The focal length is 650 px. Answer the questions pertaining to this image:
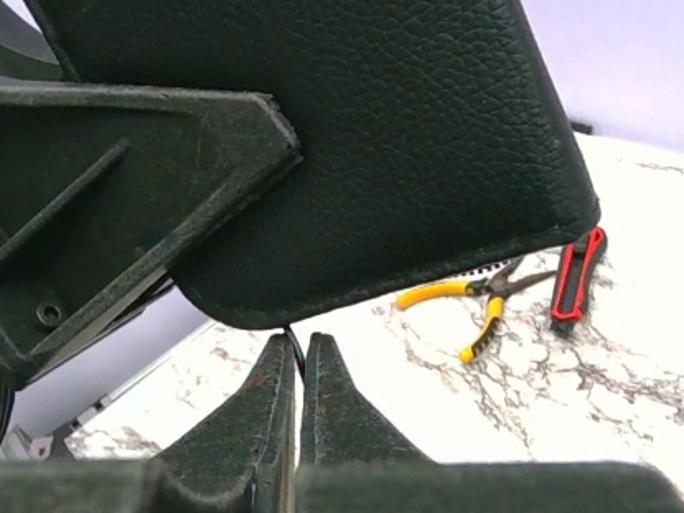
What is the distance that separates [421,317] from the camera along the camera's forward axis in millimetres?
664

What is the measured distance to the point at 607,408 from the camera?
1.750ft

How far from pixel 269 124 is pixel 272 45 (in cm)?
1.4

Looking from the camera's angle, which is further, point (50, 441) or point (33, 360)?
point (50, 441)

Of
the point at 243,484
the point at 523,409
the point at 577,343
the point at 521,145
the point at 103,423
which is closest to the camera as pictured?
the point at 243,484

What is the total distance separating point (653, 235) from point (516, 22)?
640mm

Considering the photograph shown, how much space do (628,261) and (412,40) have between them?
61.2 centimetres

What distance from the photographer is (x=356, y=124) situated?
0.375 feet

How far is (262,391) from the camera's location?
0.345 feet

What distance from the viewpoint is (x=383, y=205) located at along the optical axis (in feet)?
0.384

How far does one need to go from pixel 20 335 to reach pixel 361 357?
1.696 feet

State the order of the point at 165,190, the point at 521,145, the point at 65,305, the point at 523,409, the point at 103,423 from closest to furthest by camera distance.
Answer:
the point at 521,145 → the point at 165,190 → the point at 65,305 → the point at 523,409 → the point at 103,423

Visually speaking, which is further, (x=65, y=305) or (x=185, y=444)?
(x=65, y=305)

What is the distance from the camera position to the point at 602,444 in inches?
20.09

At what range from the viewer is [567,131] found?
0.106 metres

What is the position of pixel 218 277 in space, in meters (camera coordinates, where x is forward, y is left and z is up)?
(0.136, 0.026, -0.005)

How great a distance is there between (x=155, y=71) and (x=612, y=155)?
760 millimetres

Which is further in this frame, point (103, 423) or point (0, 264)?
point (103, 423)

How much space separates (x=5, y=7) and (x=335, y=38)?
0.122 metres

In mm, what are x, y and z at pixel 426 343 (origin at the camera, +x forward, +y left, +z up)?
(636, -82, -86)

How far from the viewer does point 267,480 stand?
7.1 cm

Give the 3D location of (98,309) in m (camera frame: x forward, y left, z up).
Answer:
(0.135, 0.051, -0.011)

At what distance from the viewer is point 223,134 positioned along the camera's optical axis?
12.0cm
